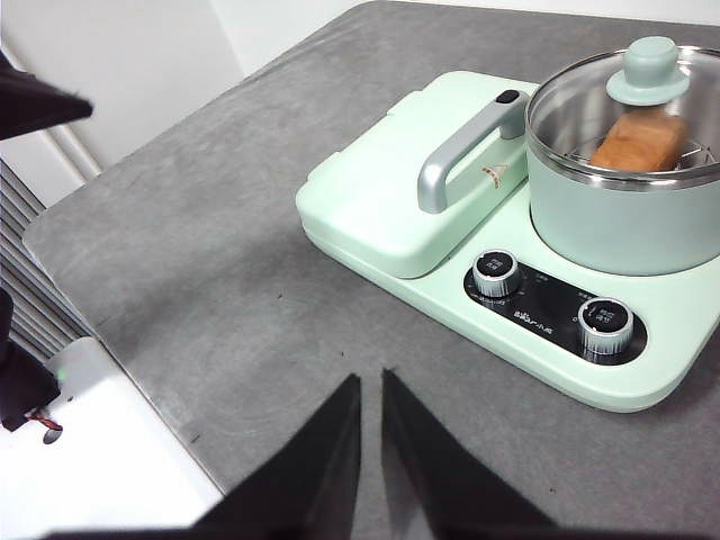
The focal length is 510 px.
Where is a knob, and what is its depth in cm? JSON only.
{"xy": [603, 317], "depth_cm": 32.8}
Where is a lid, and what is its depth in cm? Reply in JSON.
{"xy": [570, 115], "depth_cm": 38.4}
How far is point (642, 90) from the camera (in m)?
0.325
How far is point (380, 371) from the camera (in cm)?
43.2
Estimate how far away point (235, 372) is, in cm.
47.2
